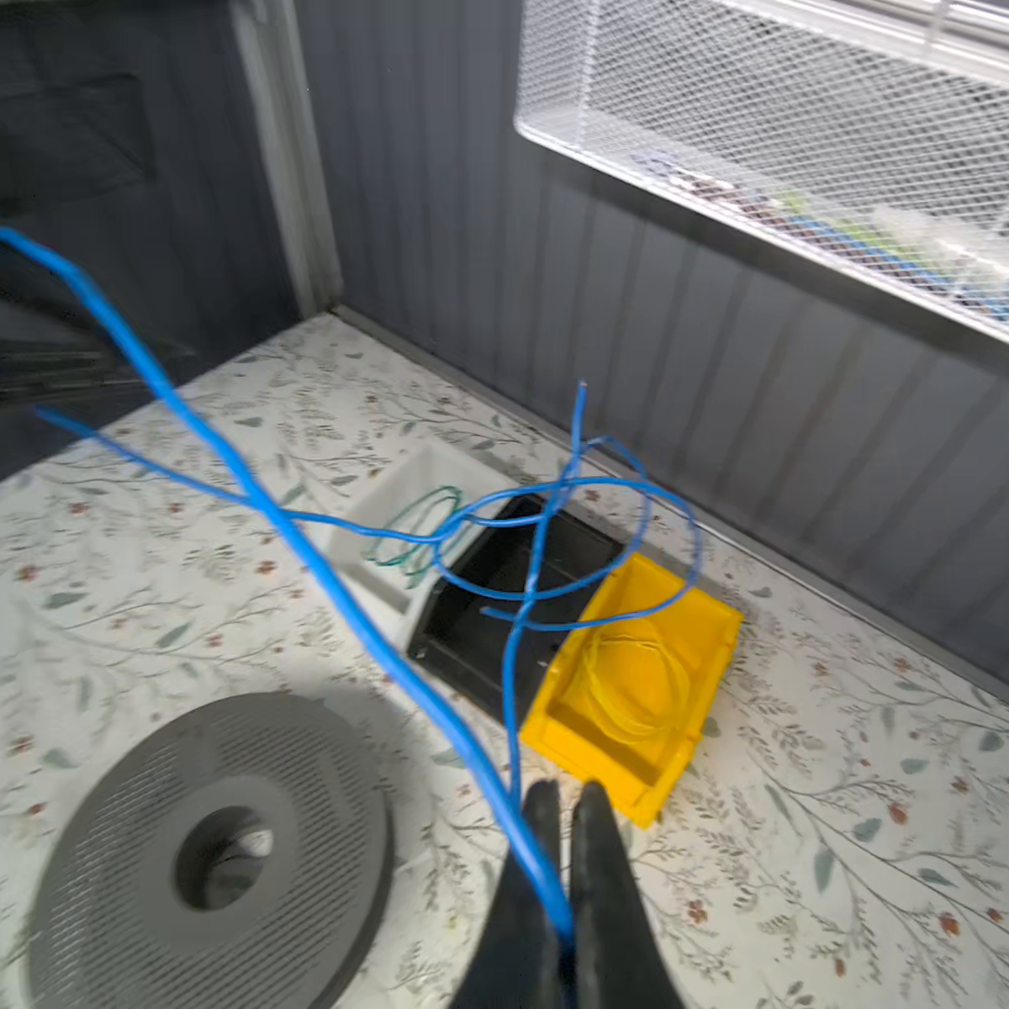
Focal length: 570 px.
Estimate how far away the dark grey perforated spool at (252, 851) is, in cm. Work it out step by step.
True span ~ 20.2 cm
Edge pixels: (54, 851), (391, 851)
Span in pixels = 391 - 54 = 337 px
Depth = focal length * true span / span in pixels = 570 * 20.2 / 337 = 34.2 cm
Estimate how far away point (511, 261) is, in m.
0.670
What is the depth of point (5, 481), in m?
0.637
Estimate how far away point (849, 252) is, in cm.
36.1
